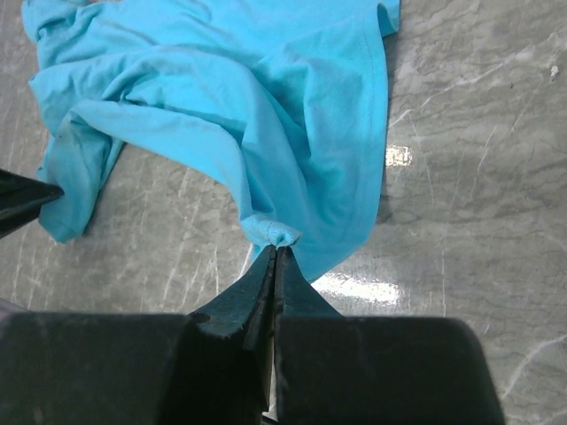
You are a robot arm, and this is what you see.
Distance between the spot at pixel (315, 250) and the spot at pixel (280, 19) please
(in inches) ~7.8 in.
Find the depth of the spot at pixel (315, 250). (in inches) ~10.3 in.
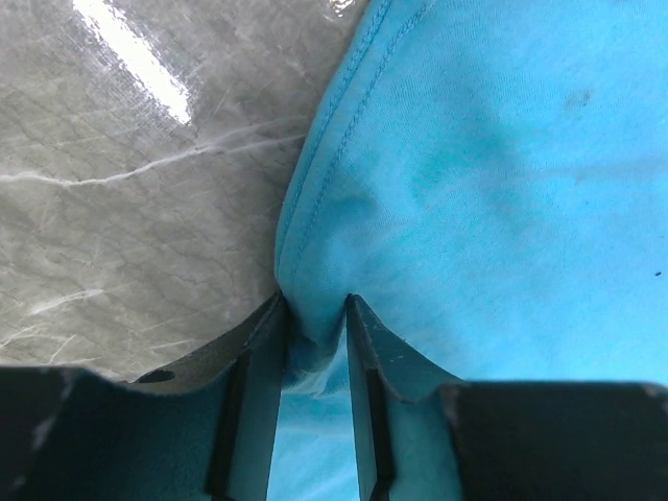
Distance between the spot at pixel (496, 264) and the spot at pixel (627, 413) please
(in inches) ~5.1 in.
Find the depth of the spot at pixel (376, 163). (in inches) ~5.0 in.
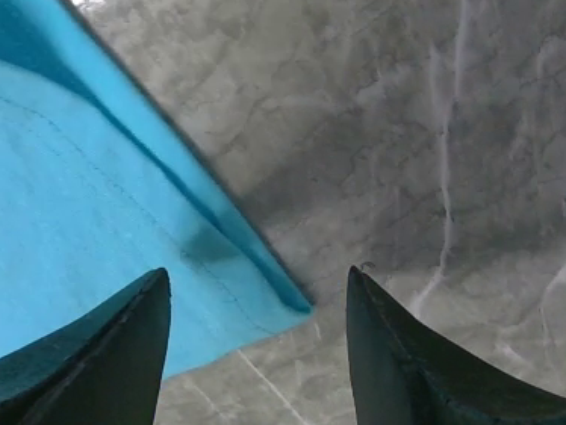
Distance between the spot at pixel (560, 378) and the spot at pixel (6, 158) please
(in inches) ~6.4 in.
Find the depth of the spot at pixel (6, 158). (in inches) ~6.1 in.
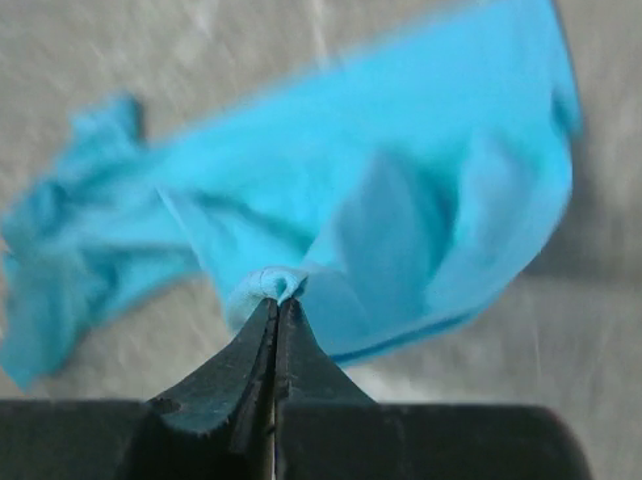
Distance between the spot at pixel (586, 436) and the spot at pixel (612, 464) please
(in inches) ~0.7 in.
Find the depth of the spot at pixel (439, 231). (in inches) ~11.9 in.
